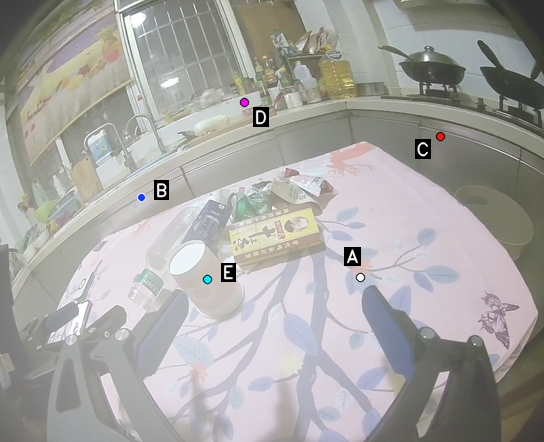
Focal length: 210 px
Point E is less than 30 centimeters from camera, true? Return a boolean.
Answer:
true
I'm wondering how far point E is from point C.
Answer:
72.0 centimeters
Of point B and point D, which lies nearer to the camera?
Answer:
point B
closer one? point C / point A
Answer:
point A
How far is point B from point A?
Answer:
77.4 centimeters
